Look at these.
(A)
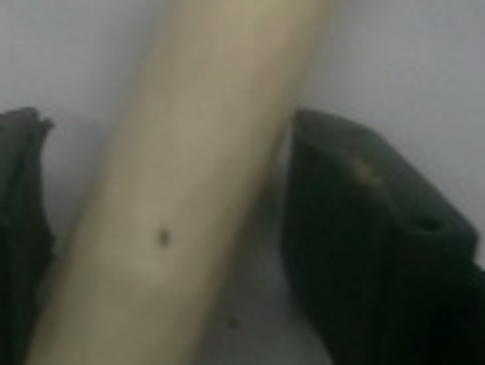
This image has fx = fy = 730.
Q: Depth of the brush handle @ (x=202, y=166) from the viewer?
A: Approximately 3.6 in.
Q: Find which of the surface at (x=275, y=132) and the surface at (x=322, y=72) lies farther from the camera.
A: The surface at (x=322, y=72).
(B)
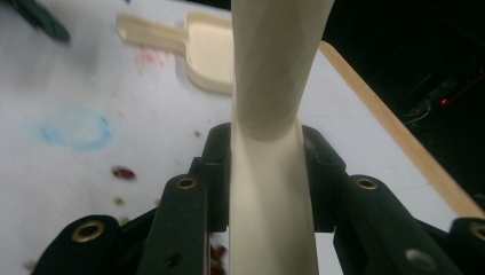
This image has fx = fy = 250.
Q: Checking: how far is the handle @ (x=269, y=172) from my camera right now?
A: Approximately 3.4 in.
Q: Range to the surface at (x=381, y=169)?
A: Approximately 12.0 in.
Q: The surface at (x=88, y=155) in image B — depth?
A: Approximately 7.6 in.
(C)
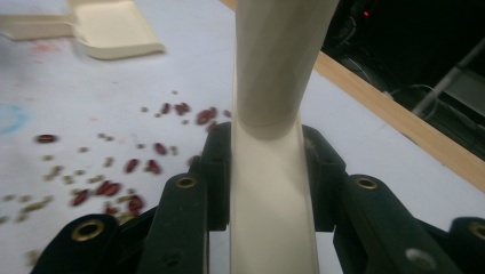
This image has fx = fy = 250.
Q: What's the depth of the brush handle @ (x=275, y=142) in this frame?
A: Approximately 3.7 in.
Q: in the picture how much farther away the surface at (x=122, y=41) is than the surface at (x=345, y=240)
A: Approximately 11.2 in.
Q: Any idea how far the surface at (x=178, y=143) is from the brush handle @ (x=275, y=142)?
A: Approximately 7.0 in.
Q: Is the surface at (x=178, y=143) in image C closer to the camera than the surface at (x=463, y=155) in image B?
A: Yep.
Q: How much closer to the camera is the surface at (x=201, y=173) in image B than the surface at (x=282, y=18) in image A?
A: 1.0 in.
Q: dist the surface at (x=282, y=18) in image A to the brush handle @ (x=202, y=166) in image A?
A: Approximately 1.1 in.
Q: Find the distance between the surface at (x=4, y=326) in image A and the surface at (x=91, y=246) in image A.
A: Approximately 0.7 in.
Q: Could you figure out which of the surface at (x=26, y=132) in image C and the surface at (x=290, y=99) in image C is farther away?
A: The surface at (x=26, y=132) in image C.
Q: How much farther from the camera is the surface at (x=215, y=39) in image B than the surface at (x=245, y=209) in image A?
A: 11.2 in.
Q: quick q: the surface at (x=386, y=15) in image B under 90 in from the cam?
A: Yep.
